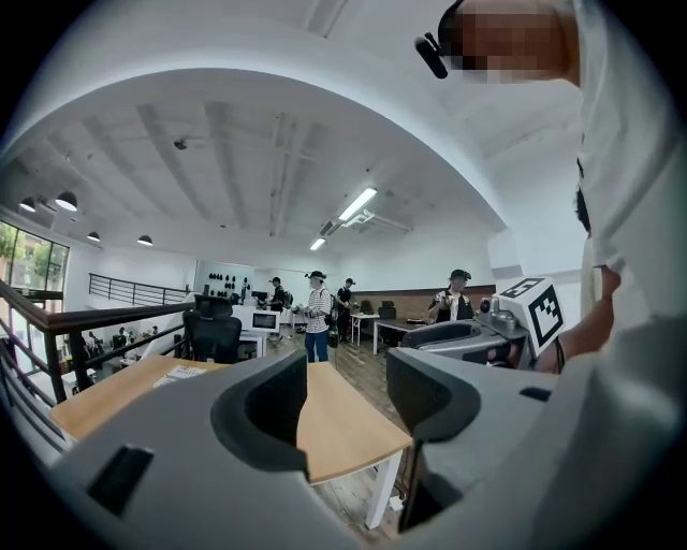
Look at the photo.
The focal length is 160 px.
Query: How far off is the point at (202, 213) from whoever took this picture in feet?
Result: 15.0 feet.
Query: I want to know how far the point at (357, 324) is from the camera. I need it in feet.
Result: 14.4 feet.
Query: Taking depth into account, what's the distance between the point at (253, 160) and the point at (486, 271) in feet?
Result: 15.8 feet.
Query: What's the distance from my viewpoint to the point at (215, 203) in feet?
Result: 13.4 feet.
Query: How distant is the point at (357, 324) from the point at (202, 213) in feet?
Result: 21.9 feet.
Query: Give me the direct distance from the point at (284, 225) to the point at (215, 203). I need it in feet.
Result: 8.0 feet.
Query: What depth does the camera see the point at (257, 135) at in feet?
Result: 6.8 feet.
